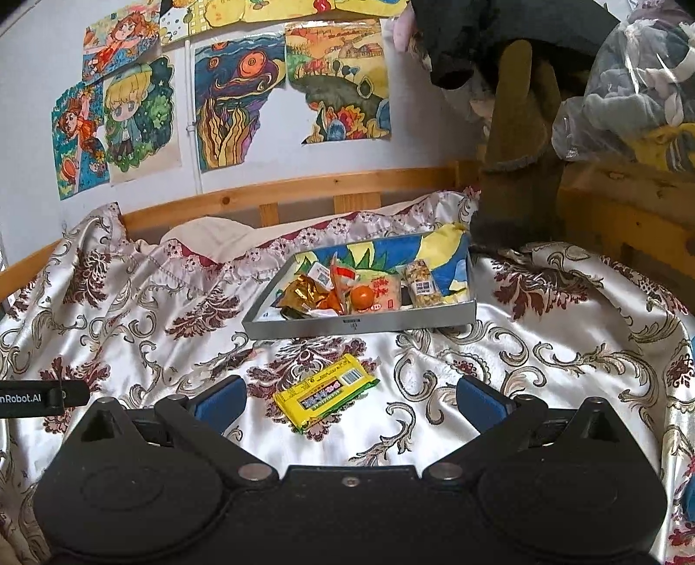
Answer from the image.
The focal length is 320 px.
Question: I want to know how far the bedspread at (543,347) is from the spot at (194,124).
A: 149.0 cm
B: 57.7 cm
C: 92.7 cm
Answer: C

Question: I want to know how far the spot at (455,120) is from the spot at (175,66).
A: 80.5 cm
B: 42.6 cm
C: 152.0 cm
D: 22.6 cm
Answer: A

Question: I want to know how far the spot at (344,139) is from the spot at (216,240).
A: 11.6 cm
B: 6.1 cm
C: 41.9 cm
D: 22.1 cm
Answer: C

Question: I want to know how far the spot at (156,78) is from the spot at (346,33).
A: 54.5 cm
B: 117.6 cm
Answer: A

